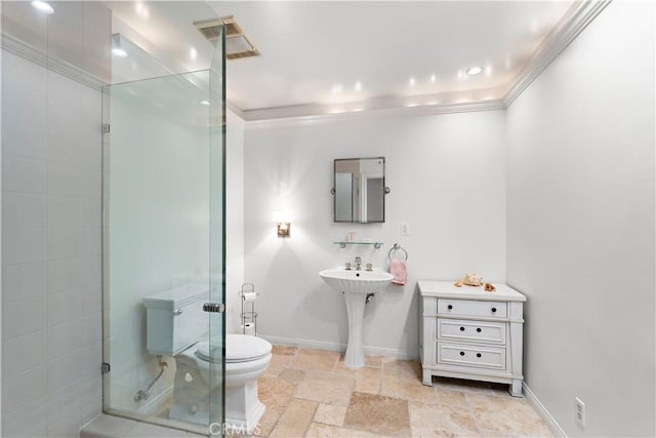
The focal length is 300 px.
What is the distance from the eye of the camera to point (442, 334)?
2.32m

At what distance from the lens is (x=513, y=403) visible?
6.89ft

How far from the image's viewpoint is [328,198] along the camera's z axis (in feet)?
9.87

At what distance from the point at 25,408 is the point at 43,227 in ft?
2.73

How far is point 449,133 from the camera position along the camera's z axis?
2.74 metres

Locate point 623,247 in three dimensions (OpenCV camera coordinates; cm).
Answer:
(127, 12, 129)

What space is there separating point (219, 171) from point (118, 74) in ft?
3.28

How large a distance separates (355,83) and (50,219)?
227 centimetres

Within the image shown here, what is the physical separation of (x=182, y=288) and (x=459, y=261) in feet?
7.42

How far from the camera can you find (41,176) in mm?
1425

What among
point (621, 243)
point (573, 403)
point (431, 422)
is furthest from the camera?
point (431, 422)

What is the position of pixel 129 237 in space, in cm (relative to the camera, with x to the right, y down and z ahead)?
(-118, 11, 179)

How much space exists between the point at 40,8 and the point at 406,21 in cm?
187

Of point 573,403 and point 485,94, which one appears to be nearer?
point 573,403

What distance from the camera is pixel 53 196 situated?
1477mm

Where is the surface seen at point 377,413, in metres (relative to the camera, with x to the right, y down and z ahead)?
(0.33, 1.28, 1.98)

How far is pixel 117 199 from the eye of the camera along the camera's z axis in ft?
5.81

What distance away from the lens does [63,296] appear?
1.53 m

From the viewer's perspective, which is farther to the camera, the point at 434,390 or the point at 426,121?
the point at 426,121

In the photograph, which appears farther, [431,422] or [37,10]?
[431,422]

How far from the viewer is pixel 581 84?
61.9 inches

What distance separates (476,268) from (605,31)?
1.84m

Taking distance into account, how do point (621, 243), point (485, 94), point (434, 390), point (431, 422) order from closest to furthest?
point (621, 243)
point (431, 422)
point (434, 390)
point (485, 94)
